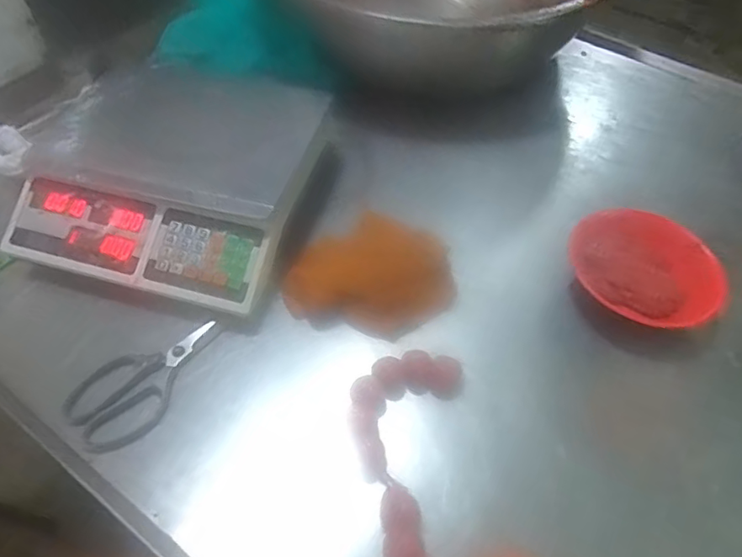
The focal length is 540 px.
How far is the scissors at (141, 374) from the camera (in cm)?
58.1
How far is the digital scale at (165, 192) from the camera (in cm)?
66.3
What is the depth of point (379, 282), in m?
0.616
